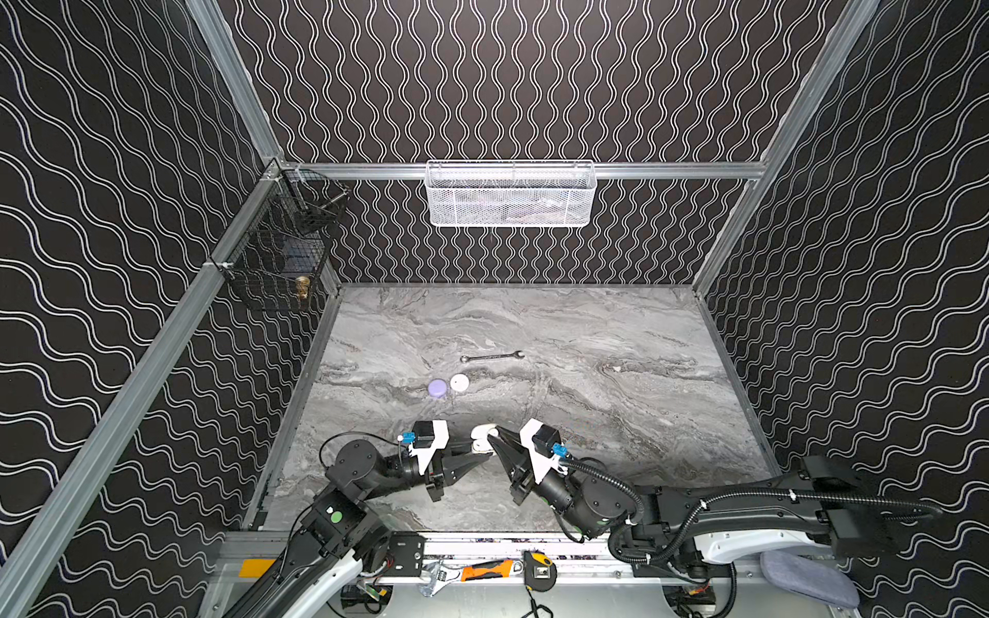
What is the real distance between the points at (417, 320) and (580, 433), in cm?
56.3
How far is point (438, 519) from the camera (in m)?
0.808
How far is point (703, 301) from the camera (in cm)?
125.7
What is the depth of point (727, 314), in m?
1.131
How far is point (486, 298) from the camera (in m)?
1.199
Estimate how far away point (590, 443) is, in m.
0.912
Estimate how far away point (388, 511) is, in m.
0.820
